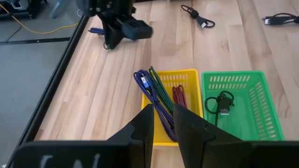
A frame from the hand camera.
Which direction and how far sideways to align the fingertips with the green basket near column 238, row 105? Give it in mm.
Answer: Right by 174 mm.
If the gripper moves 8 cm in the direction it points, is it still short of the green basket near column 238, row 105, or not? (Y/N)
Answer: Y.
